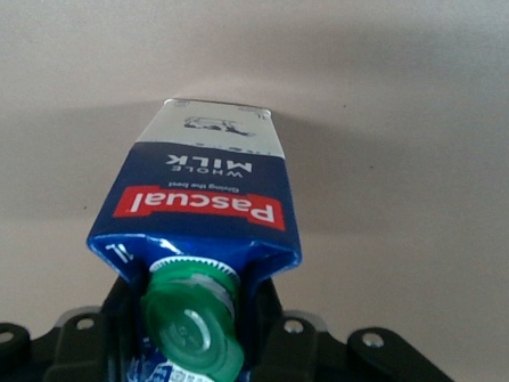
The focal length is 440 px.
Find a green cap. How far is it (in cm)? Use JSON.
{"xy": [193, 320], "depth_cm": 12.6}
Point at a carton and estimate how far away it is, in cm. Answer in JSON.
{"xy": [197, 202], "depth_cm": 15.1}
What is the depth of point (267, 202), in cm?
15.6
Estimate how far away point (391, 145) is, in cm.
32.4
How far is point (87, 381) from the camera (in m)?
0.087
